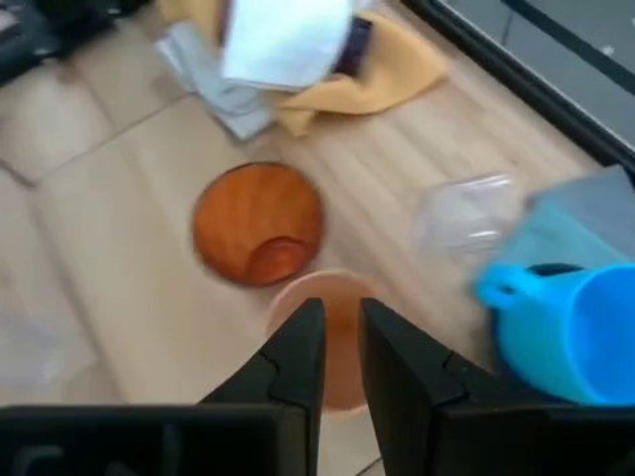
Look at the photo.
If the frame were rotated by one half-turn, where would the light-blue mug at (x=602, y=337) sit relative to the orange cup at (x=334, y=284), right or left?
left
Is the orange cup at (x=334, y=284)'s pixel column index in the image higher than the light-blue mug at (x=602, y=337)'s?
no
